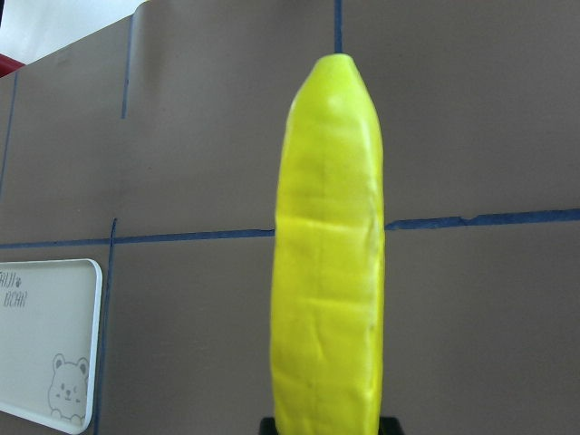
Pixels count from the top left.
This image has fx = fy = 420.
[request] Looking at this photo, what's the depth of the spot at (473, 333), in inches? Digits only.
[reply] 14.8
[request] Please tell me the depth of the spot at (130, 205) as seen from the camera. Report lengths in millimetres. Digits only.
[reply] 661
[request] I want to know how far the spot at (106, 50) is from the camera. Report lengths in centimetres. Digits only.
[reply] 76.5
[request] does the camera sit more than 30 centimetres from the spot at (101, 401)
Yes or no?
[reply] yes
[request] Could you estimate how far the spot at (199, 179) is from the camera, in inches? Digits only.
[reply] 23.1
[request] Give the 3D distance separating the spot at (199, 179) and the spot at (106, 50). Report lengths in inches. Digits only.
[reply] 14.7
